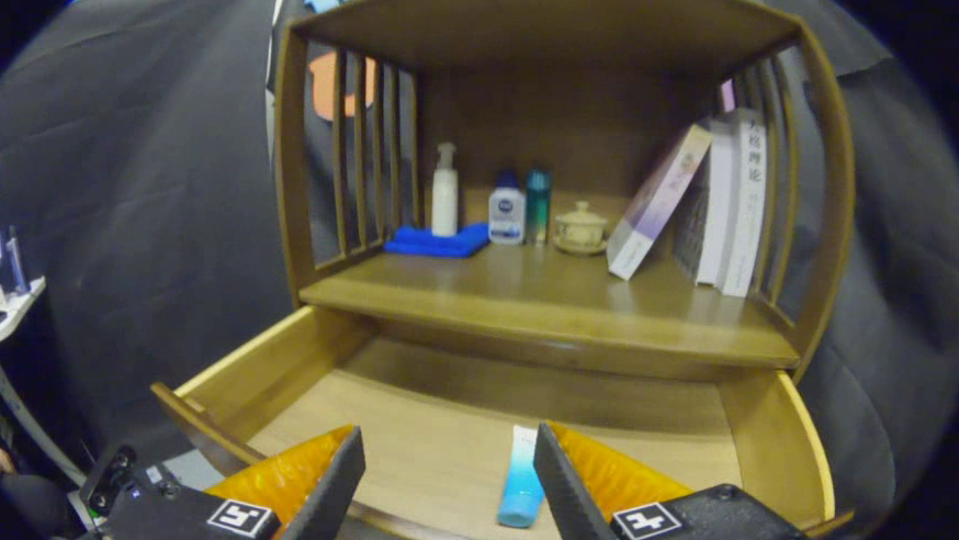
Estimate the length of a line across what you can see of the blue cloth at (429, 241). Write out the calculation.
Actual size ≈ 16.0 cm
Edge pixels: (386, 244), (487, 239)
Size in pixels = √((487 - 386)² + (244 - 239)²) = 101 px
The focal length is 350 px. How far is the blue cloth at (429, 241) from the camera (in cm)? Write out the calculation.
Depth = focal length × actual size / size in pixels = 350 × 16.0 / 101 = 55.4 cm
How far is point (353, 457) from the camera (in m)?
0.124
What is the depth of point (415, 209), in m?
0.629
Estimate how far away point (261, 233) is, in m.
1.012
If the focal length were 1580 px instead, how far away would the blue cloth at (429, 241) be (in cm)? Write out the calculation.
Depth = focal length × actual size / size in pixels = 1580 × 16.0 / 101 = 250.3 cm
